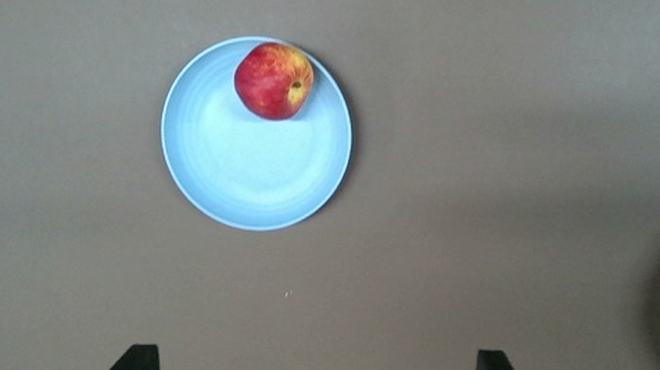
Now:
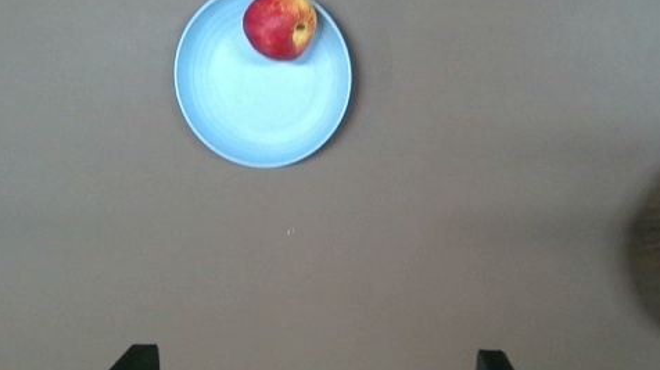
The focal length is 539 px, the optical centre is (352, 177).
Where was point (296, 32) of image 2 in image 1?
[291, 91]
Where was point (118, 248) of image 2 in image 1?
[105, 313]
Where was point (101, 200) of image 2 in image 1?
[86, 262]
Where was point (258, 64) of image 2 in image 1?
[251, 121]
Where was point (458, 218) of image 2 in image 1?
[466, 278]
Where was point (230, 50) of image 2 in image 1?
[221, 106]
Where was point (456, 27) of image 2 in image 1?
[462, 78]
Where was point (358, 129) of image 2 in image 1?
[359, 187]
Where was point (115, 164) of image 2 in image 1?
[100, 224]
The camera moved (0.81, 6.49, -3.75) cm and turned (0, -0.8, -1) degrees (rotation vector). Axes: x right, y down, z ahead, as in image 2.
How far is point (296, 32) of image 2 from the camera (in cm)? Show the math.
In image 1: (291, 91)
Lens distortion: small
Without the rotation = (291, 91) rotated by (0, 0.8, 1) degrees = (300, 90)
Parallax in y = 90 - 32 = 58 px
Pixels from centre = 90 - 177 = -87 px
Depth = (focal length · move down - pixels from centre · move ahead) / parallax = (539 · 6.49 - (-87) · (-3.75)) / 58 = (3498.11 - 326.25) / 58 = 3171.86 / 58 = 54.7 cm
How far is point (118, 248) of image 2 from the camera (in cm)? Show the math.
In image 1: (105, 313)
Lens distortion: small
Without the rotation = (105, 313) rotated by (0, 0.8, 1) degrees = (112, 308)
Parallax in y = 308 - 248 = 60 px
Pixels from centre = 308 - 177 = 131 px
Depth = (focal length · move down - pixels from centre · move ahead) / parallax = (539 · 6.49 - 131 · (-3.75)) / 60 = (3498.11 - (-491.25)) / 60 = 3989.36 / 60 = 66.5 cm
